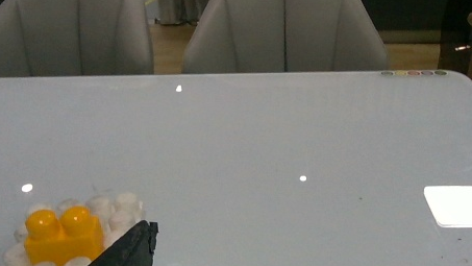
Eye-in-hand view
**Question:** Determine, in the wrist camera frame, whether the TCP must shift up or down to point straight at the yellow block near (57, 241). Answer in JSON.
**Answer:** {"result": "down"}

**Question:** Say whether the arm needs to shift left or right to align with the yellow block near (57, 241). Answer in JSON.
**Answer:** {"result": "left"}

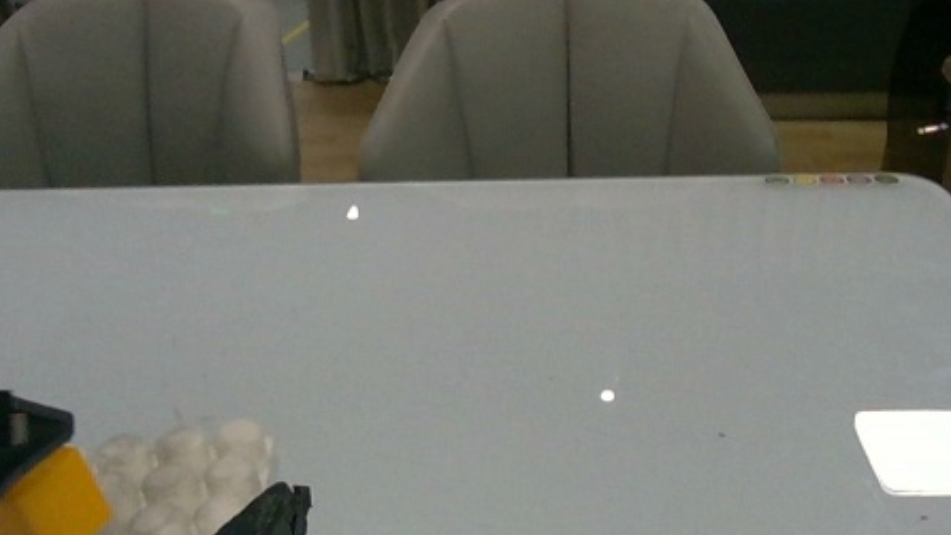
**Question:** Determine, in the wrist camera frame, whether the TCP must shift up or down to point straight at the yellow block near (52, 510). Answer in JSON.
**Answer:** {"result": "down"}

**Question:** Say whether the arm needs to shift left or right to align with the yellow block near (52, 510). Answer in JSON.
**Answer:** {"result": "left"}

